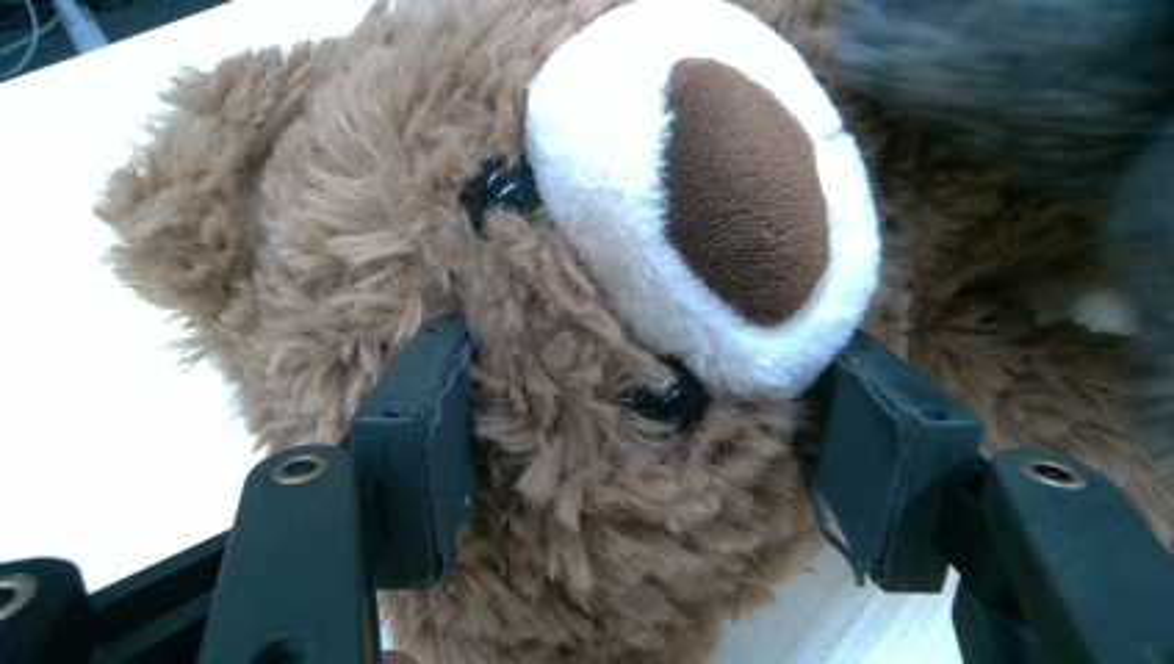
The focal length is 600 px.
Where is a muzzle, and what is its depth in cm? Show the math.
Location: (707, 195)
Edge pixels: (597, 274), (835, 111)
Size in pixels = sqrt((835 - 597)^2 + (274 - 111)^2) = 288 px
Actual size: about 4.5 cm
Depth = focal length * actual size / size in pixels = 600 * 4.5 / 288 = 9.4 cm
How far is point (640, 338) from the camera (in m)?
0.093
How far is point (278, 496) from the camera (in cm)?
6.5
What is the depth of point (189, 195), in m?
0.117
